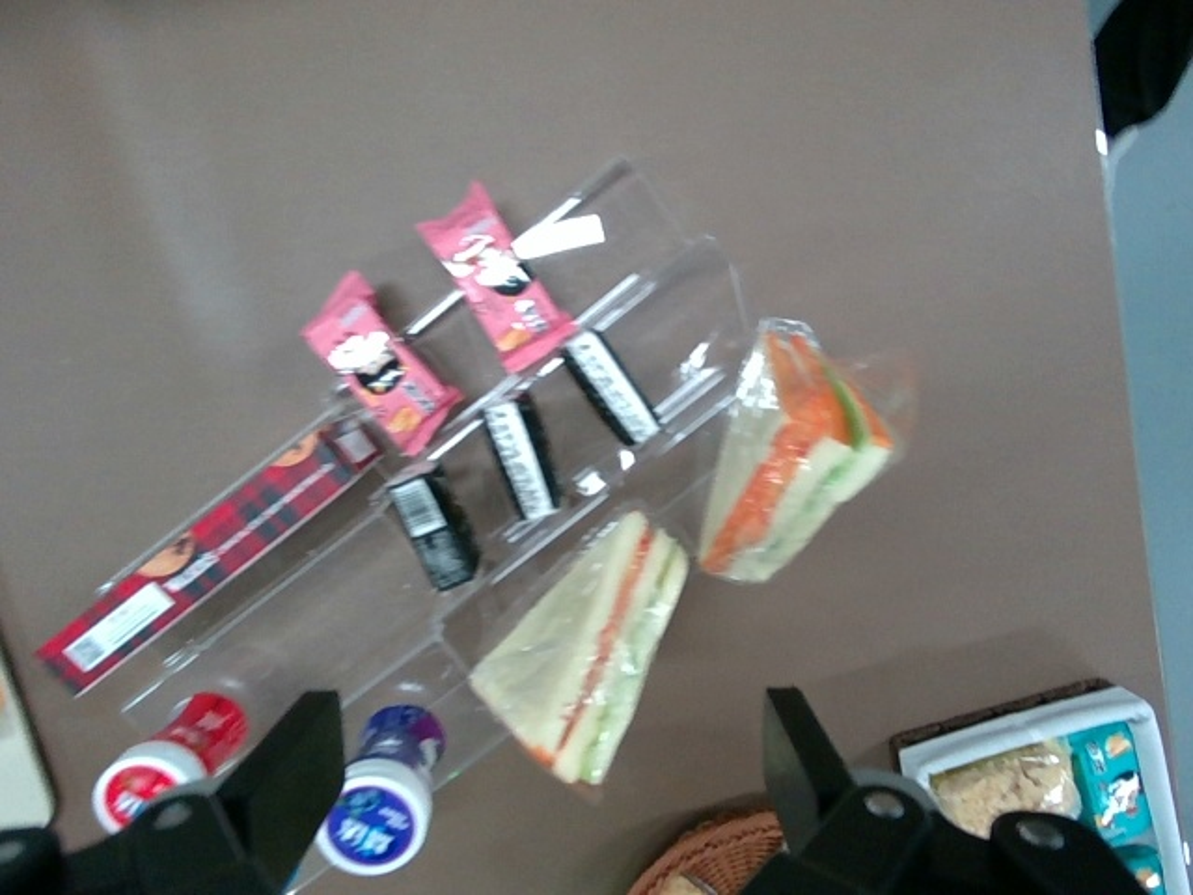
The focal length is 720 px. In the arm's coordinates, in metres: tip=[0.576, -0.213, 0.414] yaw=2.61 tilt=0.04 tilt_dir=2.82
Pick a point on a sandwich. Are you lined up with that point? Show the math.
Sandwich: pixel (562, 681)
Where the gripper would land: (575, 453)
Error right in the picture ≈ -0.006 m
Error up in the picture ≈ -0.082 m
Picture right, in the arm's axes = (cos(yaw), sin(yaw)) = (cos(2.61), sin(2.61)) = (-0.862, 0.507)
Picture up, in the arm's axes = (-sin(yaw), cos(yaw)) = (-0.507, -0.862)
Move = error right * picture right + error up * picture up = -0.006 * (-0.862, 0.507) + (-0.082) * (-0.507, -0.862) = (0.047, 0.068) m
New position = tip + move = (0.576, -0.213) + (0.047, 0.068) = (0.623, -0.145) m
Length of the move = sqrt(0.047^2 + 0.068^2) = 0.083 m
Lined up (within 0.02 m)? 0.083 >= 0.02, so no
